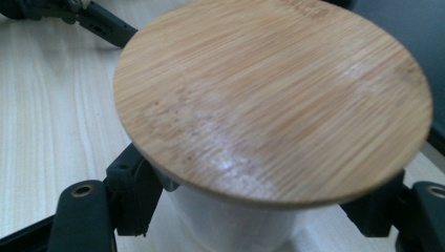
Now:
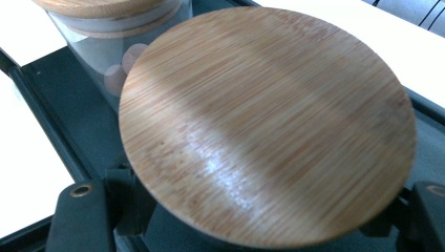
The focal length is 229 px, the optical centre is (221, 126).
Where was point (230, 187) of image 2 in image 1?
moved
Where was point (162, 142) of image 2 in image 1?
moved
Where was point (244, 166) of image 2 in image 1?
moved
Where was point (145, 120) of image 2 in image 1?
moved
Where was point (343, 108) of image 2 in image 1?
moved
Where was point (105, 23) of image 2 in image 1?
out of view
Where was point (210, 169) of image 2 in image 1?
moved
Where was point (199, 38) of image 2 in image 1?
moved
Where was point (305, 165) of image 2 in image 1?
moved
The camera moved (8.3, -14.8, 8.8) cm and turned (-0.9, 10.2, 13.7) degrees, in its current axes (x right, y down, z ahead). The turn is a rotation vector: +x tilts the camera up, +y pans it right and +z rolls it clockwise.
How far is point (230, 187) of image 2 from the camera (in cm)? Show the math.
In image 1: it moved, so can't triangulate
Depth by eye ≈ 4.0 cm
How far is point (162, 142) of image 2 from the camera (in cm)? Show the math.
In image 1: it moved, so can't triangulate
Depth by eye ≈ 4.5 cm
